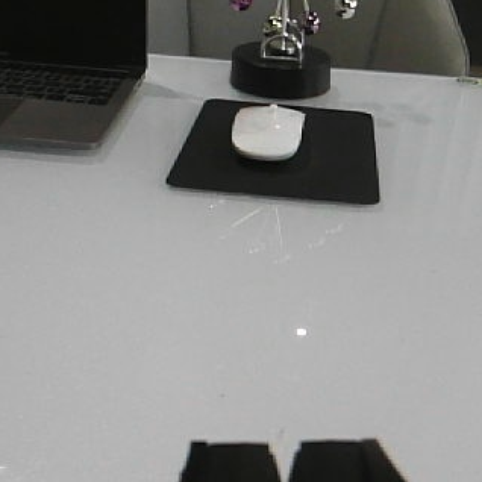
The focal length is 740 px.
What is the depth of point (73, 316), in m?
0.414
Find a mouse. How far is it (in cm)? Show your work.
Position in the image: (266, 132)
Endpoints: (232, 125), (299, 139)
Size in the image = √((299 − 232)² + (139 − 125)²) = 68 px
True size ≈ 5.7 cm
Distance = focal length × true size / size in the image = 740 × 5.7 / 68 = 62.0 cm
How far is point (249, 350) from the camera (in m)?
0.399
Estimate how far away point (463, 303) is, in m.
0.451
